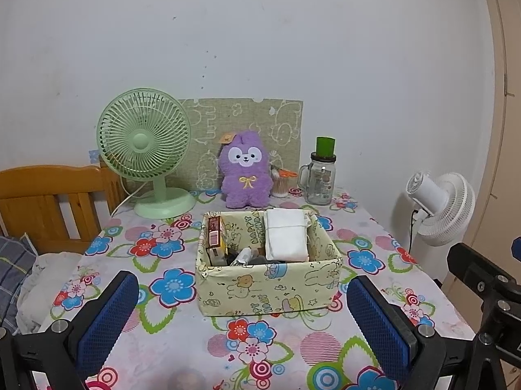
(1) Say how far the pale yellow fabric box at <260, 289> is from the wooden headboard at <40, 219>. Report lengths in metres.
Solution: I get 0.906 m.
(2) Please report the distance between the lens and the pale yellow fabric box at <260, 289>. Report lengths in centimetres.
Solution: The pale yellow fabric box at <260, 289> sits about 31.5 cm away.
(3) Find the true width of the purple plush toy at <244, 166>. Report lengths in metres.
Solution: Something like 0.131 m.
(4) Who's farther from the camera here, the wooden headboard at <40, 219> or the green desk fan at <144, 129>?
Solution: My answer is the wooden headboard.
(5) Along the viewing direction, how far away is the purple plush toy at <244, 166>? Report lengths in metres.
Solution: About 0.659 m from the camera.
